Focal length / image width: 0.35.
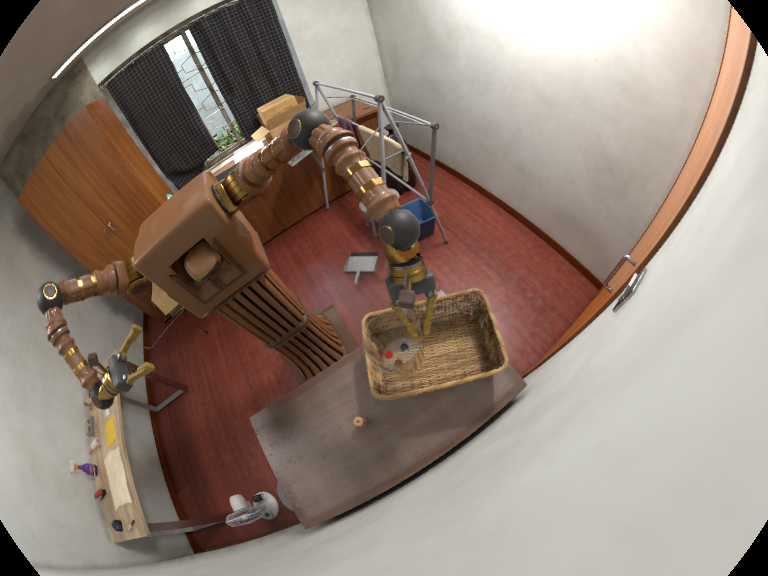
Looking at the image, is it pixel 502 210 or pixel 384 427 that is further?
pixel 502 210

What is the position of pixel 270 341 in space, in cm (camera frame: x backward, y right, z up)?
(-114.0, -51.6, -24.3)

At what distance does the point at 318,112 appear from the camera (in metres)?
0.456

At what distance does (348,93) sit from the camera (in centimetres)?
224.4

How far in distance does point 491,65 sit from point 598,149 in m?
0.883

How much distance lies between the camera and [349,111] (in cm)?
210.4

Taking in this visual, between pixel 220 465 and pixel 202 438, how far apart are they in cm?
28.7

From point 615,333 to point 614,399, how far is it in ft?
0.752

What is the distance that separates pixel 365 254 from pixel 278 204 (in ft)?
3.096

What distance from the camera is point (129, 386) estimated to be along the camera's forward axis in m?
0.398

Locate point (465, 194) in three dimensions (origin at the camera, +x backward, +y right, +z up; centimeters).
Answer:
(-234.3, 76.0, 87.2)

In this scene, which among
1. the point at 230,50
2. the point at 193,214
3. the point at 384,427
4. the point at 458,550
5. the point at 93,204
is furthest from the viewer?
the point at 230,50

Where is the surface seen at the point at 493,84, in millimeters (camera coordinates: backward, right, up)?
(-1377, 750, 1394)

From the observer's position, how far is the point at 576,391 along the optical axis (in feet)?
0.830

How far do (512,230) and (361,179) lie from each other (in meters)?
1.964

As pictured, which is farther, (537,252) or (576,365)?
(537,252)

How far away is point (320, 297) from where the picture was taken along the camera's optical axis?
6.719 ft

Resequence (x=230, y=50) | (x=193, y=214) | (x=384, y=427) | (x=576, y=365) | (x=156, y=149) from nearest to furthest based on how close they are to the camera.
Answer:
1. (x=576, y=365)
2. (x=193, y=214)
3. (x=384, y=427)
4. (x=230, y=50)
5. (x=156, y=149)

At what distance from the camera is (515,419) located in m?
0.432

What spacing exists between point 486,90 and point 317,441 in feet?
7.269

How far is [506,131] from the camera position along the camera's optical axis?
1590 mm

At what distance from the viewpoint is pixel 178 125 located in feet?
5.150

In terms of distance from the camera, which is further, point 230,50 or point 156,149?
point 156,149
